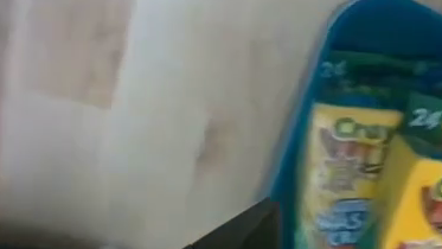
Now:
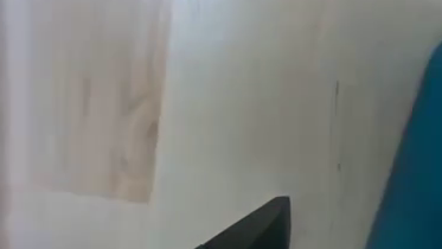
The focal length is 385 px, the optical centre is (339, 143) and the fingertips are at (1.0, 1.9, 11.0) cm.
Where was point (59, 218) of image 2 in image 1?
[42, 114]
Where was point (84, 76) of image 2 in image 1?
[73, 12]
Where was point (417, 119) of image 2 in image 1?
[307, 66]
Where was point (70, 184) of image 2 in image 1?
[52, 89]
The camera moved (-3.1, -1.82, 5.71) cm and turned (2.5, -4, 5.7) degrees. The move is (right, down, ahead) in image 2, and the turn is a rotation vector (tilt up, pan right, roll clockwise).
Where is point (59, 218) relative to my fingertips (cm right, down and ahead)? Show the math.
Match in image 1: (42, 114)
Lens distortion: small
Without the rotation = (42, 114) rotated by (-2.5, 4, -5.7) degrees = (82, 159)
Disparity in y = 159 - 218 = -59 px
Pixels from centre = 159 - 143 = 16 px
Depth = (focal length * move down - pixels from centre * move ahead) / disparity = (385 * (-1.82) - 16 * 5.71) / (-59) = (-700.7 - 91.36) / (-59) = -792.06 / (-59) = 13.4 cm
Right of the camera ≈ -9.9 cm
Down from the camera ≈ 2.6 cm
Offset = (right, down, depth) - fingertips = (-9.9, 2.6, 13.4) - (1.0, 1.9, 11.0) = (-10.9, 0.7, 2.4) cm
Between the fingers? no
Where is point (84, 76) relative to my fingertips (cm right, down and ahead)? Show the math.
Match in image 1: (73, 12)
Lens distortion: small, but there's too little parallax to triangulate reliably
Depth by eye ≈ 11.5 cm
Right of the camera = (x - centre x) * depth / focal length = (84 - 339) * 11.5 / 385 = -7.6 cm
Down from the camera = (y - centre y) * depth / focal length = (76 - 143) * 11.5 / 385 = -2.0 cm
Offset = (right, down, depth) - fingertips = (-7.6, -2.0, 11.5) - (1.0, 1.9, 11.0) = (-8.6, -3.9, 0.5) cm
Between the fingers? no
